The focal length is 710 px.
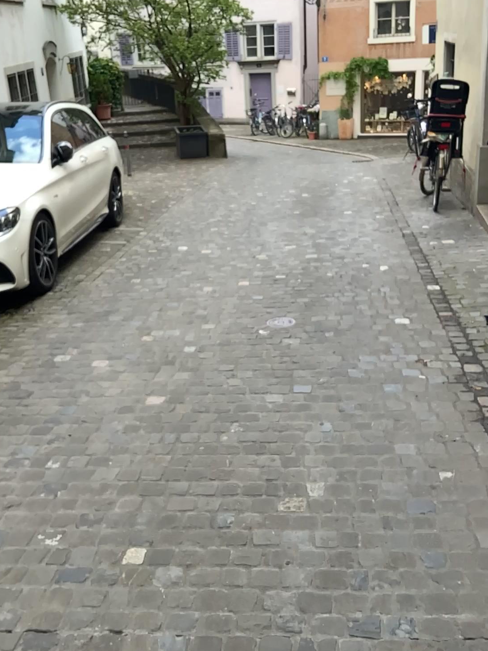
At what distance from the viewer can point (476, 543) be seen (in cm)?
243

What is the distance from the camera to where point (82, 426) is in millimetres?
3416

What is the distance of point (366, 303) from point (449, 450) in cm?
205

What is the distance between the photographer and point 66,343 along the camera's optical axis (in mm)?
4513

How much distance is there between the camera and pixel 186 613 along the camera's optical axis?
86.1 inches

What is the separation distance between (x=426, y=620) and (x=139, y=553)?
0.96m

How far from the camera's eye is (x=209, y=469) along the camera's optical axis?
2970 millimetres

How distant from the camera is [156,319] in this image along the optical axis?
15.9ft

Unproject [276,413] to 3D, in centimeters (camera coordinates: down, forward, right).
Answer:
(42, 344, 15)

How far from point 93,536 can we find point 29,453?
76 centimetres

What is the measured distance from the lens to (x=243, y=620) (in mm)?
2147

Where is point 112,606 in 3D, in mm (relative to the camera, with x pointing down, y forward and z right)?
(862, 2233, -403)

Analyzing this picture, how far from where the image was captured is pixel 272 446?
3131 millimetres

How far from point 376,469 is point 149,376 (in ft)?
4.98

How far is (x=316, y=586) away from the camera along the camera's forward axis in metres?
2.26

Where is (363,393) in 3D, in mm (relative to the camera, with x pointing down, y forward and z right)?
(336, 3582, 593)

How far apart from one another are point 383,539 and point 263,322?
236cm
